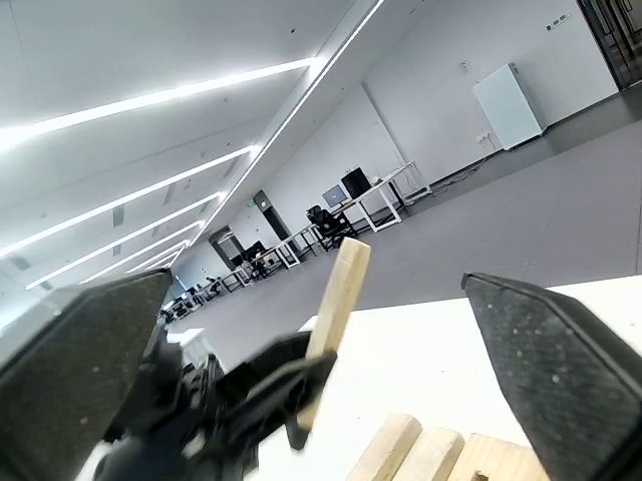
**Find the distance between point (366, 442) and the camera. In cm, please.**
35.2 centimetres

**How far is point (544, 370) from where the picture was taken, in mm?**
62 millimetres

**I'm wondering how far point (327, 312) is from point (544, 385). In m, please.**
0.146 metres

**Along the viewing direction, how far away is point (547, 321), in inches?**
2.4 inches

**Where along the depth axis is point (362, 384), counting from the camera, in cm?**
45.6 centimetres

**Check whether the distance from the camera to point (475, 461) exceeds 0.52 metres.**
No

